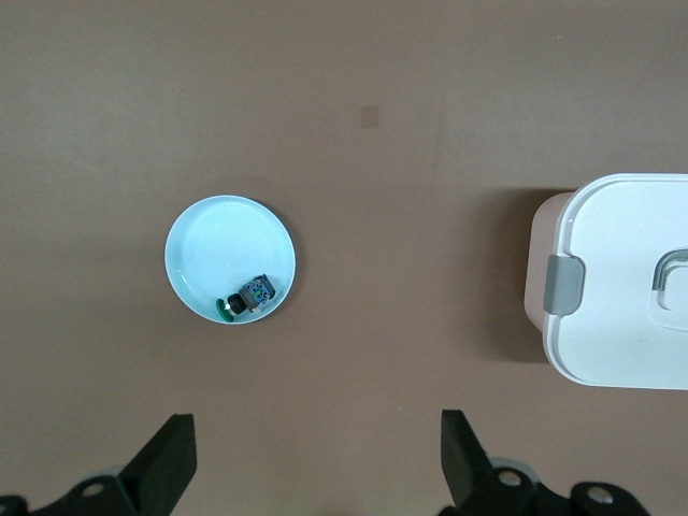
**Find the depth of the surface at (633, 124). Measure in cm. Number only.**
55.6

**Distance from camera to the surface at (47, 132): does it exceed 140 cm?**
No

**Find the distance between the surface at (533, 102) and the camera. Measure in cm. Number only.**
55.5

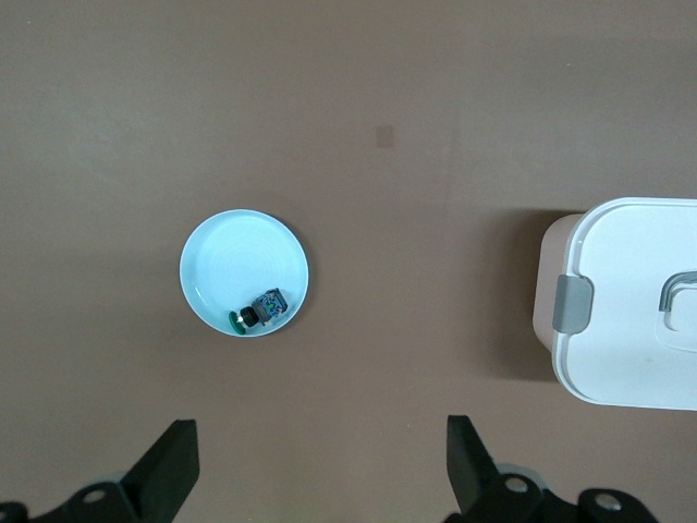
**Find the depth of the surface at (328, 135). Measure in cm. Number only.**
58.8

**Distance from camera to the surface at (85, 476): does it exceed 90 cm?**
No

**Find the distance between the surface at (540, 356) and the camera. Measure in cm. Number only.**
63.0

